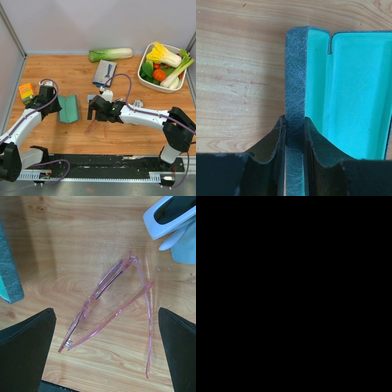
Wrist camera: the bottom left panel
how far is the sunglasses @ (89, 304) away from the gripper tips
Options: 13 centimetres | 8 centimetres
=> 8 centimetres
